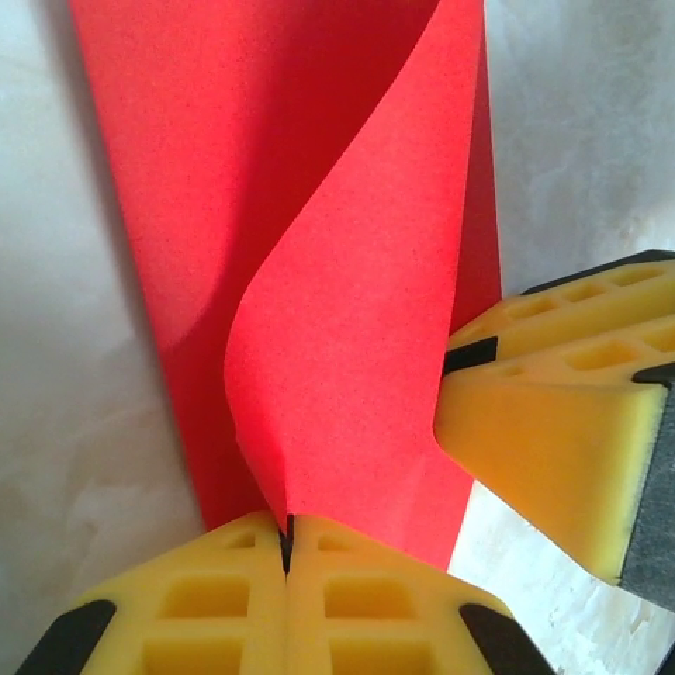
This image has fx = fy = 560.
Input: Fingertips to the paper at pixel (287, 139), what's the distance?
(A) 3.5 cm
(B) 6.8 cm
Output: B
